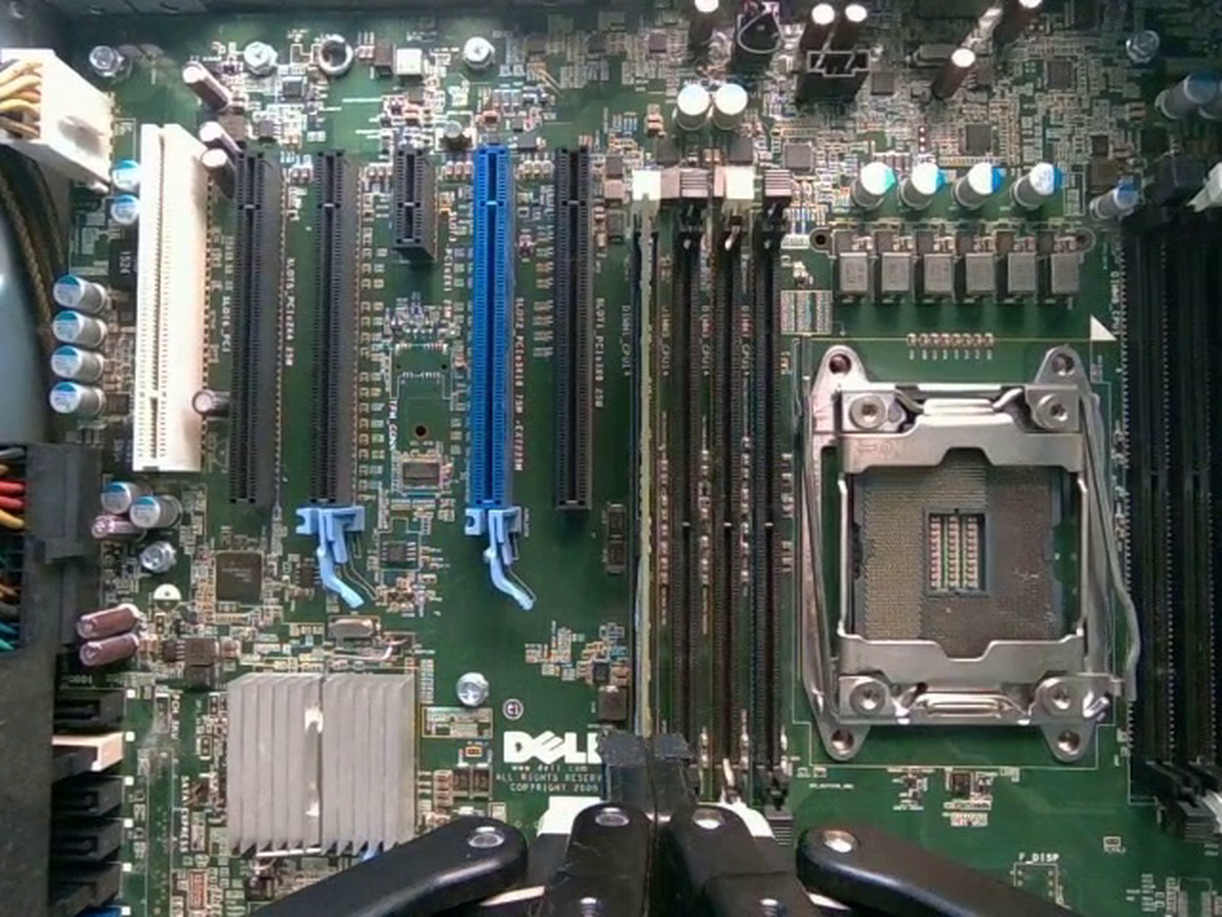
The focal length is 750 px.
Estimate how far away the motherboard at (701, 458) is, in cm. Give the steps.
True size: about 26.8 cm
Edge pixels: (102, 458), (1158, 458)
Size in the image = 1158 - 102 = 1056 px
Depth = focal length * true size / size in the image = 750 * 26.8 / 1056 = 19.0 cm
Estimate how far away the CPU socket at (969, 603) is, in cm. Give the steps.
True size: about 8.4 cm
Edge pixels: (969, 384), (969, 725)
Size in the image = 725 - 384 = 341 px
Depth = focal length * true size / size in the image = 750 * 8.4 / 341 = 18.5 cm
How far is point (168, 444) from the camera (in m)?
0.184
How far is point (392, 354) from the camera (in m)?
0.196
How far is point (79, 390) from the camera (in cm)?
18.9
